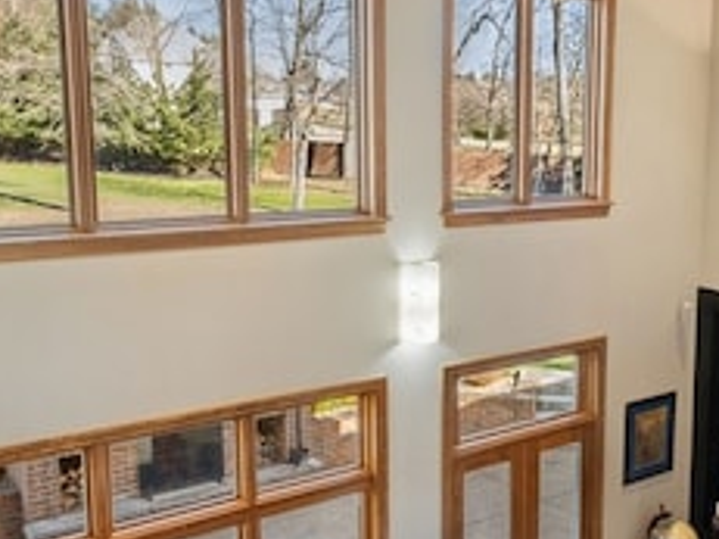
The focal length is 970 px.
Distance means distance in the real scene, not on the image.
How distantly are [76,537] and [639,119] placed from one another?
4351mm

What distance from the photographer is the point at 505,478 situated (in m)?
6.43

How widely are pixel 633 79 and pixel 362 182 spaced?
221 centimetres

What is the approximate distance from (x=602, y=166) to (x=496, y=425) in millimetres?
1889

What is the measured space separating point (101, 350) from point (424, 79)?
232 centimetres

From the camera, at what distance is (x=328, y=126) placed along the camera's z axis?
5532 millimetres

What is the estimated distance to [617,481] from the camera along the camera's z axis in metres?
6.82

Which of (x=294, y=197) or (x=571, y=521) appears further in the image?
(x=571, y=521)

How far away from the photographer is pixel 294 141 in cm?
545

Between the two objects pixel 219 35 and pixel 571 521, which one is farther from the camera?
pixel 571 521

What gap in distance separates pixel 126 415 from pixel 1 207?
114 centimetres

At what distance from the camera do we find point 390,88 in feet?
18.1

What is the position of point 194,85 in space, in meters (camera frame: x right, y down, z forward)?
(-0.83, -0.95, 5.16)

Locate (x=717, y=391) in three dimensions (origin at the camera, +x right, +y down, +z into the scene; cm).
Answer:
(269, 91, 697)

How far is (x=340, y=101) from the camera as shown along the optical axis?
5.55 metres

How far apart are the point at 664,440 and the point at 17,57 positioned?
5.01 metres

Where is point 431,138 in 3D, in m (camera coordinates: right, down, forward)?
(0.44, -0.77, 5.68)

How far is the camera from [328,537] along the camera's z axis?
5.80 m

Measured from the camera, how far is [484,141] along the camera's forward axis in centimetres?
605

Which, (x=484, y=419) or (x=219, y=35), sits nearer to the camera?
(x=219, y=35)

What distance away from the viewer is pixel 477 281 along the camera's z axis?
5.96 metres
